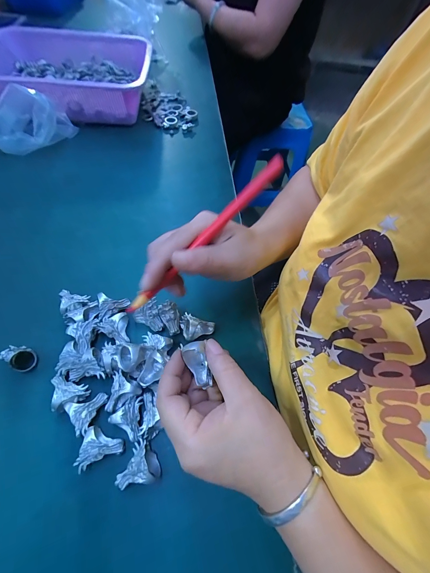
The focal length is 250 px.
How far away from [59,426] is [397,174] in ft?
1.12

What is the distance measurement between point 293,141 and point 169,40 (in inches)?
25.21

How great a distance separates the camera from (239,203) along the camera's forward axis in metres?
0.20

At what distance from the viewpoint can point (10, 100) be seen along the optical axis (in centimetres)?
39.6

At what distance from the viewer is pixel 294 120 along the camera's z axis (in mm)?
953

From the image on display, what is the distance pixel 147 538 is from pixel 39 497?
0.323 ft

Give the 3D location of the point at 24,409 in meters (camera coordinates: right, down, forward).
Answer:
(-0.189, 0.123, 0.251)

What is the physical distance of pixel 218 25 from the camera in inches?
23.50

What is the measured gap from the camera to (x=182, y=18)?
0.62 m

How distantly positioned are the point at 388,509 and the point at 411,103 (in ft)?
0.76

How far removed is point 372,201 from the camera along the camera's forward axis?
6.59 inches

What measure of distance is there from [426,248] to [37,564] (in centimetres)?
35.2

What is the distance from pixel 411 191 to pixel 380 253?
0.04 m

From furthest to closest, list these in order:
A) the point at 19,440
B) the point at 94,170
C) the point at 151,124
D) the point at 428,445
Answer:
1. the point at 151,124
2. the point at 94,170
3. the point at 19,440
4. the point at 428,445

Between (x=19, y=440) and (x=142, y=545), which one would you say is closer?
(x=142, y=545)

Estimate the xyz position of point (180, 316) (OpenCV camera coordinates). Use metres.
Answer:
(-0.040, 0.036, 0.300)

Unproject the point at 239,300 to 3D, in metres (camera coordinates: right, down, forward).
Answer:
(0.031, 0.017, 0.314)

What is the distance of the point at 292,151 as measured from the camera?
1.07 meters

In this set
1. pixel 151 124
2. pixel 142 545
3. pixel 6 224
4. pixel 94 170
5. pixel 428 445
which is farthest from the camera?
pixel 151 124

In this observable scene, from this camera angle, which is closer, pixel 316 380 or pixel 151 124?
pixel 316 380

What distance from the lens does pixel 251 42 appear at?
603 mm

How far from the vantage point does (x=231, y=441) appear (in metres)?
0.16

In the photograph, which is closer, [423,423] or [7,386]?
[423,423]
